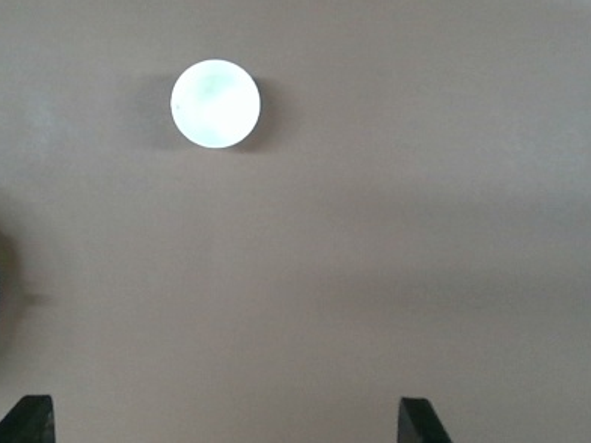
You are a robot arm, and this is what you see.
The distance from the camera to point (401, 232) comes out to 62 centimeters.
Point (471, 17) lies at roughly 60 centimeters from the camera.
The distance from the camera to point (522, 291) is 63 centimeters.
From where the picture was taken, point (552, 356) is about 64 centimeters away.
Relative to the camera, point (489, 392) sits at a depth of 64 centimeters.
In camera coordinates, point (116, 359) has a depth of 60 centimeters.
From the viewpoint of this photo, point (364, 363) is 63 centimeters away.
